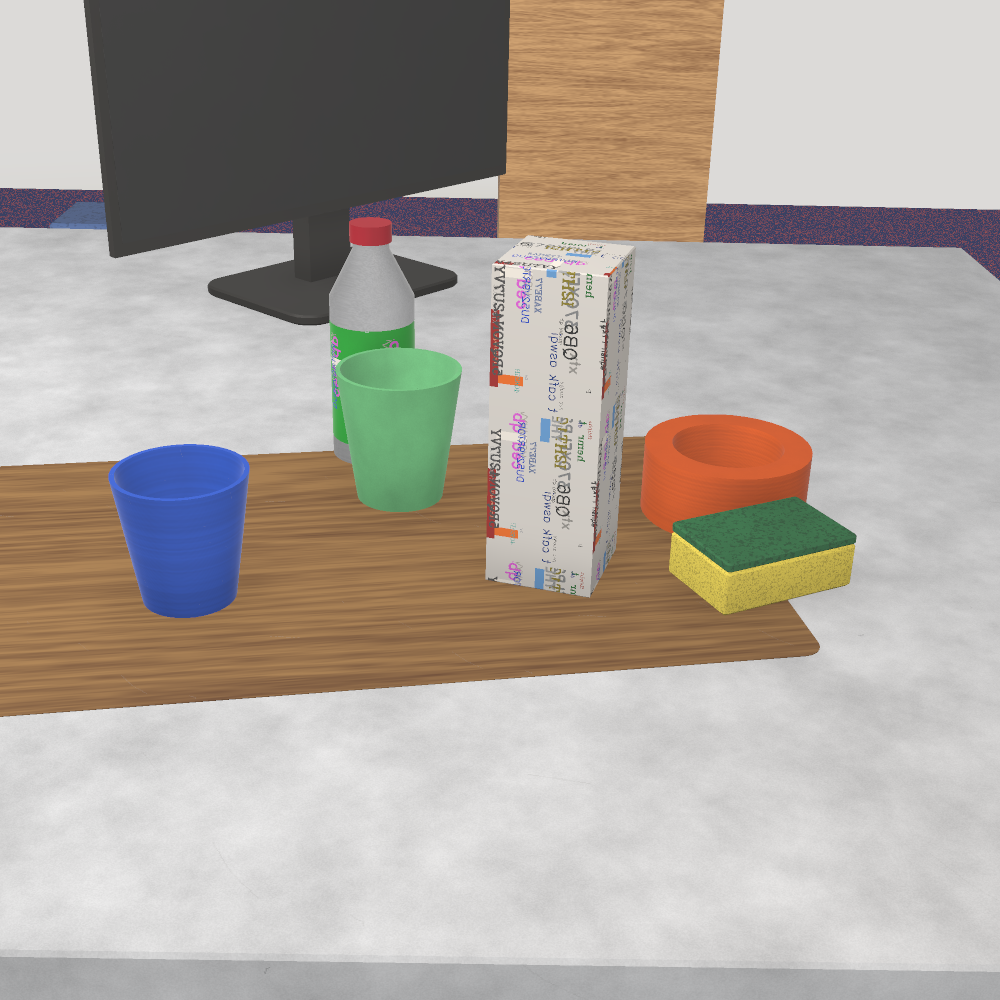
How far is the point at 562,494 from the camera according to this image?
2.650 ft

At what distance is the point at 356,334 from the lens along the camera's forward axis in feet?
3.149

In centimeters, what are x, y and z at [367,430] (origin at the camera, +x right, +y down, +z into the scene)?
(-8.8, -4.6, 90.4)

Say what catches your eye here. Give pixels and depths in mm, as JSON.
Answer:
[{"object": "monitor", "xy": [291, 125], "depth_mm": 1297}, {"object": "cup", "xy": [399, 424], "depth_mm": 896}]

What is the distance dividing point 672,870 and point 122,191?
823mm

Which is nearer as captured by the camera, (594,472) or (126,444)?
(594,472)

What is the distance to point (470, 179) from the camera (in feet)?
4.941

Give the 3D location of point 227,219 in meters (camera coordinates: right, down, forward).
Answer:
(-0.255, -0.262, 1.274)

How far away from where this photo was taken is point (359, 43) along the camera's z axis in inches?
52.32

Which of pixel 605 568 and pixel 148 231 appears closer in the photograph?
pixel 605 568

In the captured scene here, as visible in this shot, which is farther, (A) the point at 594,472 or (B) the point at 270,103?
(B) the point at 270,103

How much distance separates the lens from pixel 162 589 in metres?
0.789

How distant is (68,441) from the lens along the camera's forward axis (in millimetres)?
1032

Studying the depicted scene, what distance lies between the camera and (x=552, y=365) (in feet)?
2.546

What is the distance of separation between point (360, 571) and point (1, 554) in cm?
22.9

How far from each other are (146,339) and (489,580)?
54.7cm

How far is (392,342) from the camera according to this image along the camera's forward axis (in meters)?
0.966

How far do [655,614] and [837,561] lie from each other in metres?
0.121
